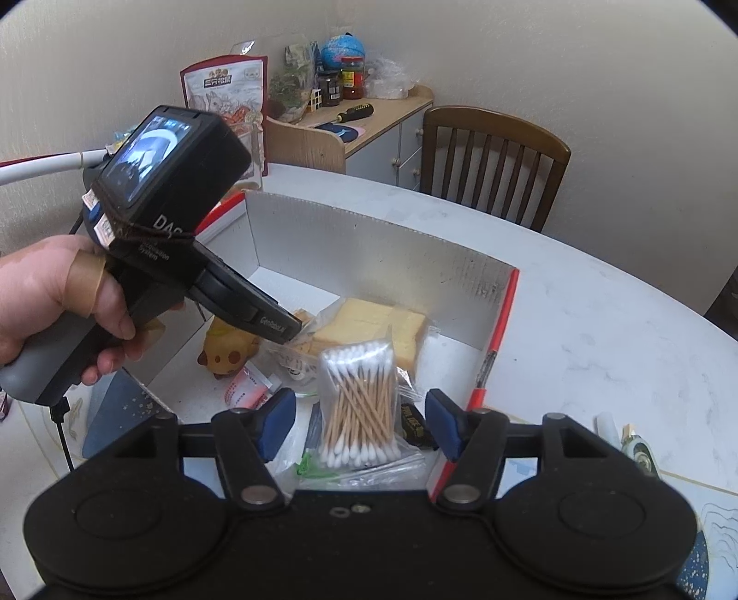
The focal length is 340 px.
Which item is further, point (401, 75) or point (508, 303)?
point (401, 75)

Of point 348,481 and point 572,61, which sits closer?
point 348,481

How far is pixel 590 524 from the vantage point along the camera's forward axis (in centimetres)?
4.1

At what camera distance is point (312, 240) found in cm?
33.4

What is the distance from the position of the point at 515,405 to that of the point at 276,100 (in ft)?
2.485

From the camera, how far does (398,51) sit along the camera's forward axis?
0.849 metres

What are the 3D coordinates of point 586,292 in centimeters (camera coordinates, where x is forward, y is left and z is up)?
(37.8, -29.4, 3.0)

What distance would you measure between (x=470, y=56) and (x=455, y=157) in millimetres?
347

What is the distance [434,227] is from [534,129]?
64.6 centimetres

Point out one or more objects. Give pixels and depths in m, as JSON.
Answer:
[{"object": "pink sachet", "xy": [247, 388], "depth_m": 0.261}, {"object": "wooden chair", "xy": [500, 122], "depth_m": 0.827}, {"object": "yellow toy", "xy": [229, 353], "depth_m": 0.279}]

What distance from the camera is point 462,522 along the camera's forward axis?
50 millimetres

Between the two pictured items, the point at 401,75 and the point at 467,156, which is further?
the point at 467,156

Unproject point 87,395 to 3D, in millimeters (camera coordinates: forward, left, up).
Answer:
(281, 300, -87)

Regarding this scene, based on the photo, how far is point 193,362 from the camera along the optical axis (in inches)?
12.33

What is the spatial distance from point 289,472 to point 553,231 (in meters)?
1.162

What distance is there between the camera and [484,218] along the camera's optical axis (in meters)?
0.480

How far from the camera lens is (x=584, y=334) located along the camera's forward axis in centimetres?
33.5

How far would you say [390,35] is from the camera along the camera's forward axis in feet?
2.670
